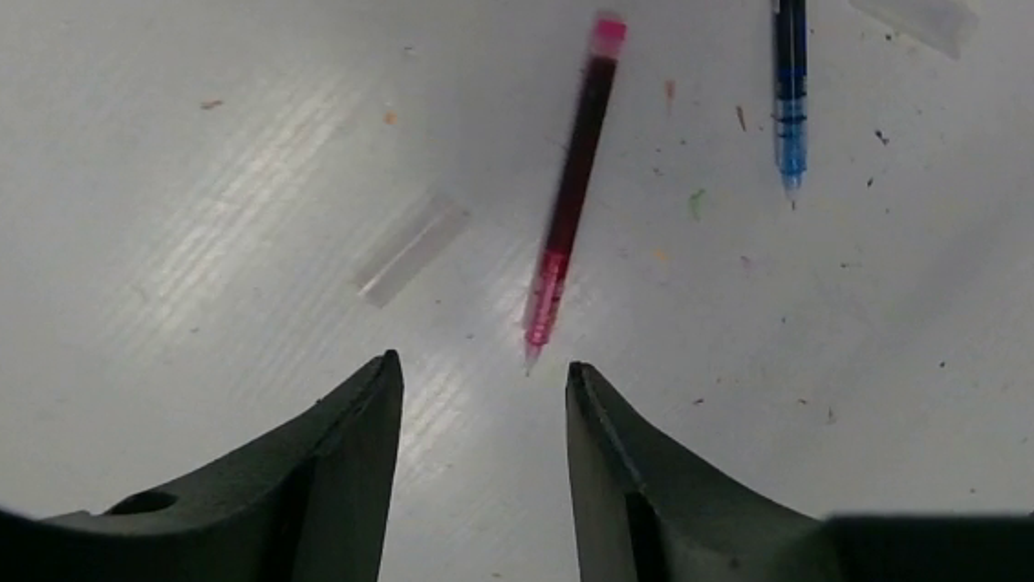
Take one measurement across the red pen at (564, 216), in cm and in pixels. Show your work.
True size ~ 12.7 cm
Endpoints: (527, 372), (614, 14)
Apparent size = sqrt((614 - 527)**2 + (372 - 14)**2) = 368 px
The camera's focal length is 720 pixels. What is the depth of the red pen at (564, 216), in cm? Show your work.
Depth = focal length * true size / apparent size = 720 * 12.7 / 368 = 24.8 cm
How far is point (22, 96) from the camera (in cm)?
22.0
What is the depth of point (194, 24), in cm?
21.8
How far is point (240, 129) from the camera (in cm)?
22.9
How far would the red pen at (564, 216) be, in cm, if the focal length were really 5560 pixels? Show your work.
Depth = focal length * true size / apparent size = 5560 * 12.7 / 368 = 191.9 cm
